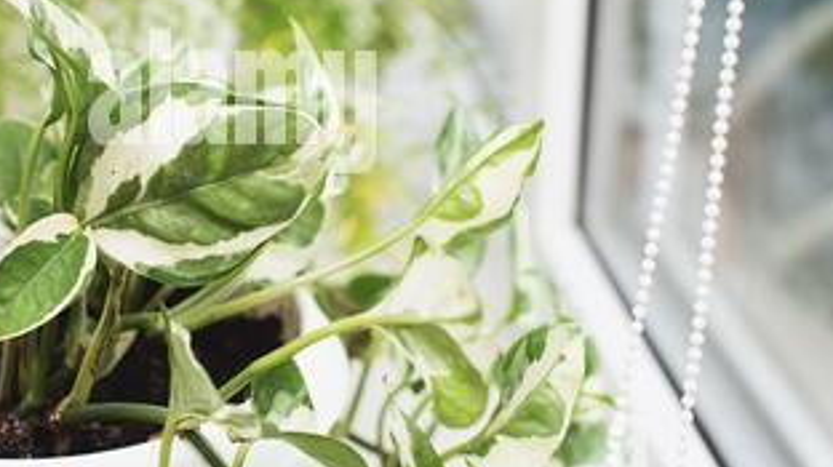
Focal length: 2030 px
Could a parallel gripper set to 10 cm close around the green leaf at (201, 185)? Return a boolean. True
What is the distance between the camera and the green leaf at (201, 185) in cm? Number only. 49.0
